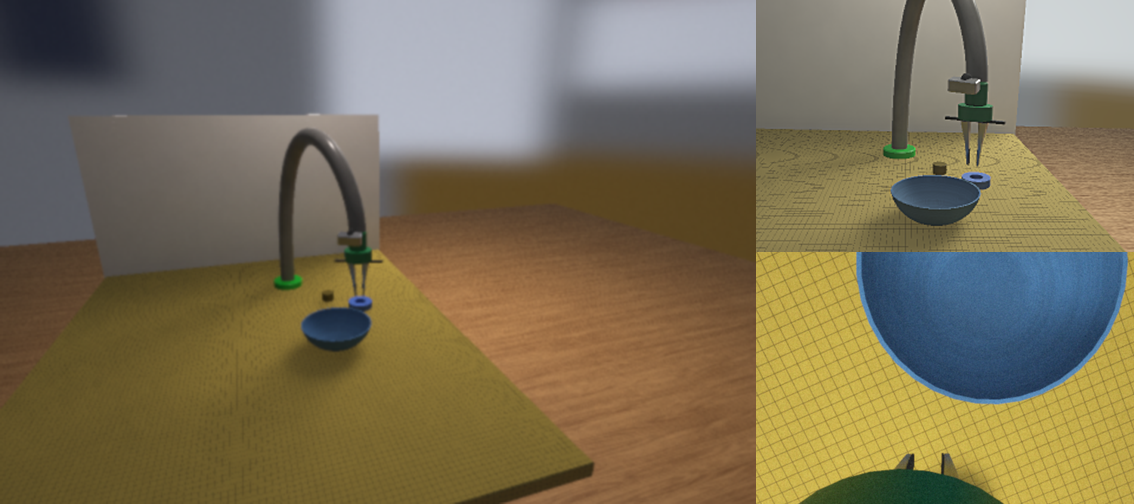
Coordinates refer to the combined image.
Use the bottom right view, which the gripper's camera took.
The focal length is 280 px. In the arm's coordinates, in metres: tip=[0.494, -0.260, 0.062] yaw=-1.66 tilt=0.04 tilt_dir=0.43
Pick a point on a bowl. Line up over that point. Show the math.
Bowl: at (991, 315)
Where the gripper would land: (935, 430)
Offset right in the picture ≈ 0.047 m
Offset up in the picture ≈ 0.097 m
Picture right, in the arm's axes = (cos(yaw), sin(yaw)) = (cos(-1.66), sin(-1.66)) = (-0.089, -0.996)
Picture up, in the arm's axes = (-sin(yaw), cos(yaw)) = (0.996, -0.089)
Move = offset right · picture right + offset up · picture up = 0.047 · (-0.089, -0.996) + 0.097 · (0.996, -0.089) = (0.092, -0.055) m
Target = tip + move = (0.494, -0.260) + (0.092, -0.055) = (0.586, -0.315) m
Distance to move = √(0.092² + (-0.055)²) = 0.107 m
Already lined up (within 0.02 m)? 0.107 ≥ 0.02, so no
